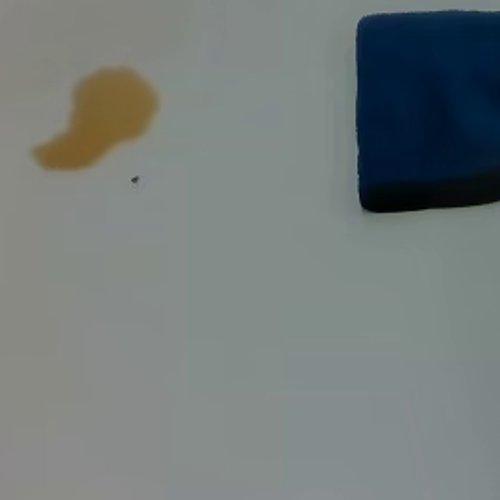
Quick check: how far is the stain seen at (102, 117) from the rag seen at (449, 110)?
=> 7.5 inches
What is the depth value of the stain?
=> 24.4 inches
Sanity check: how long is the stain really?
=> 3.0 inches
